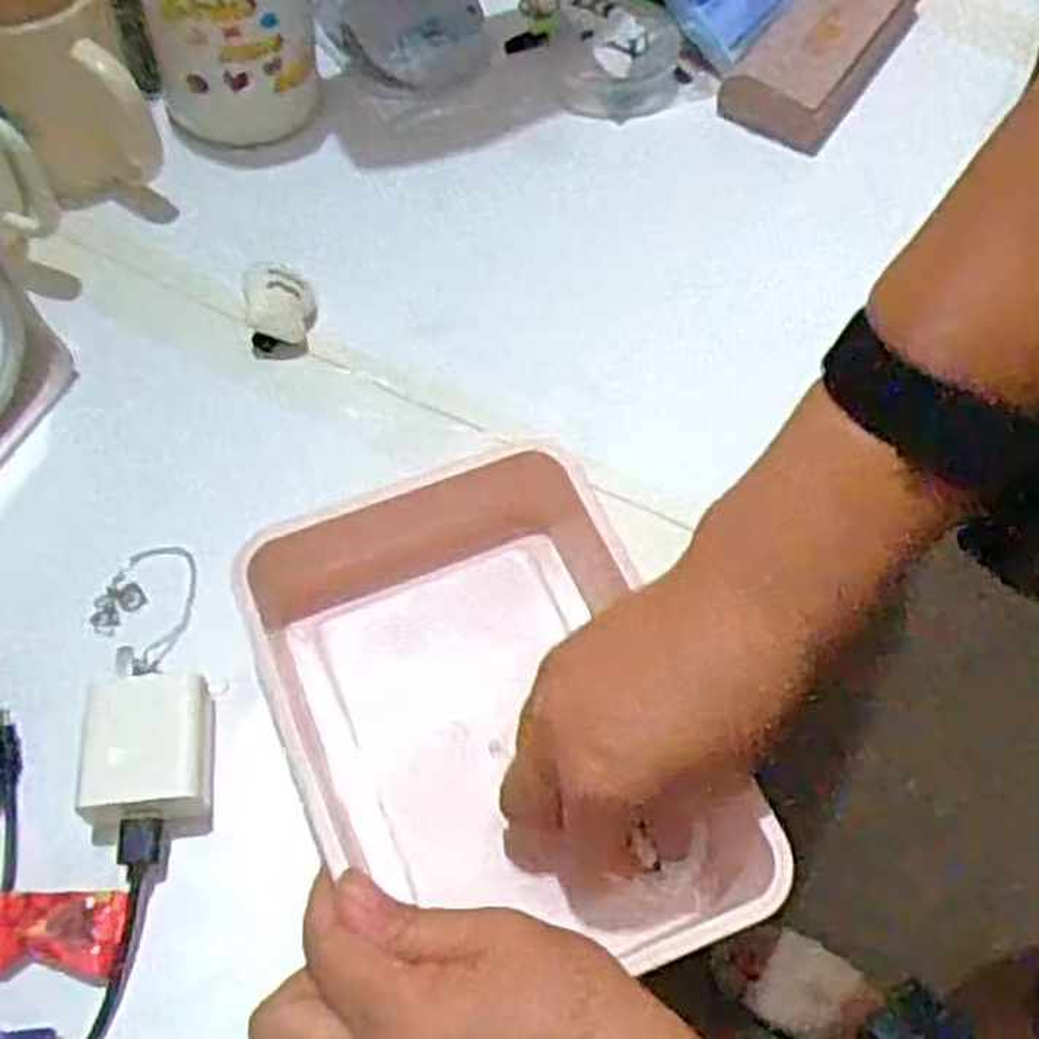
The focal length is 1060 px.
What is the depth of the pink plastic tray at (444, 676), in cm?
41.5
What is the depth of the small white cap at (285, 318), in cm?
51.6
